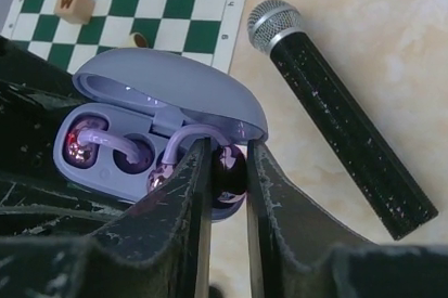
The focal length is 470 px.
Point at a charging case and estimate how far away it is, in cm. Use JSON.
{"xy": [156, 92], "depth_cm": 14.0}
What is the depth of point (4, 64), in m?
0.170
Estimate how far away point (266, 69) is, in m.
0.450
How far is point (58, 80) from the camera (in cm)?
17.0
